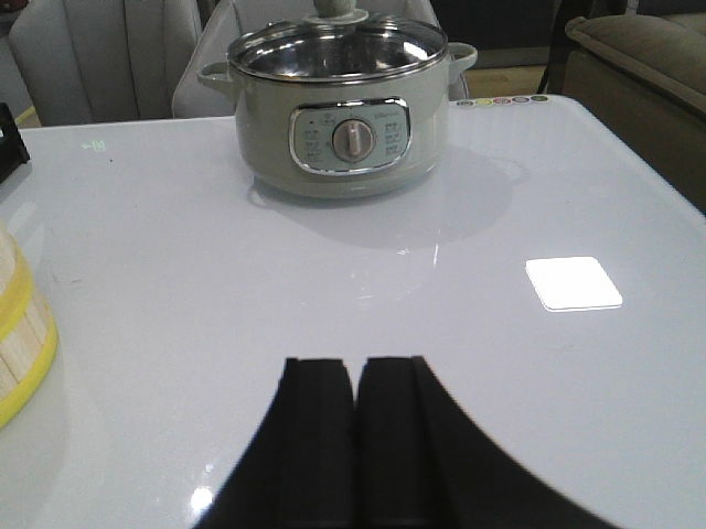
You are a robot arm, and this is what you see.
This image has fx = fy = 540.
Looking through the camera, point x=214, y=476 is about 34 cm away.
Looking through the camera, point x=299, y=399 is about 10 cm away.
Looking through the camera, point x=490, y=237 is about 53 cm away.
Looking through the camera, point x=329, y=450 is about 9 cm away.
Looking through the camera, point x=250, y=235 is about 56 cm away.
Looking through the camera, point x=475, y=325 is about 43 cm away.
